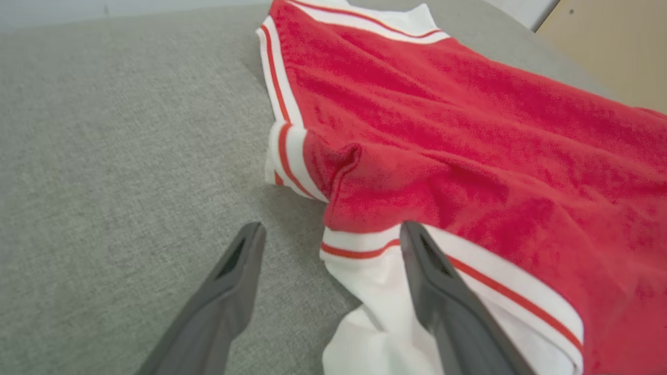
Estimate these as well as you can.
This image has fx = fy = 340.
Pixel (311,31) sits twenty-three centimetres from the camera.
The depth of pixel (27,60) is eighteen centimetres.
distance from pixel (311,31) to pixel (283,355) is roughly twenty centimetres
